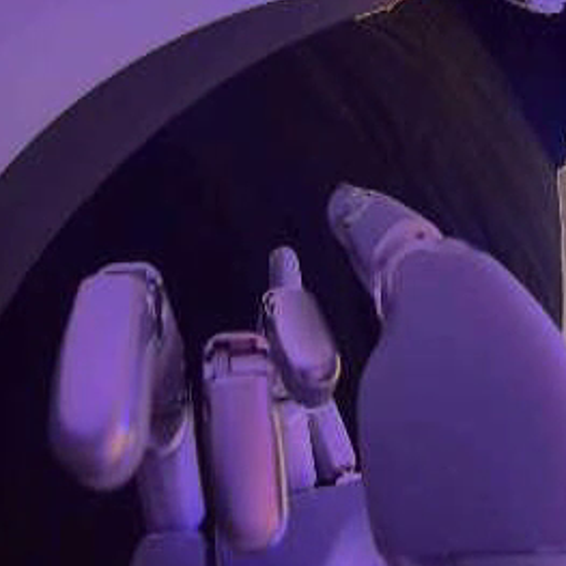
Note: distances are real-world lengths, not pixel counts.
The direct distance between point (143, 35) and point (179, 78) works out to three inches.
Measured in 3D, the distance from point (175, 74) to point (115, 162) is three inches.
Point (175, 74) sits ten inches from the camera.
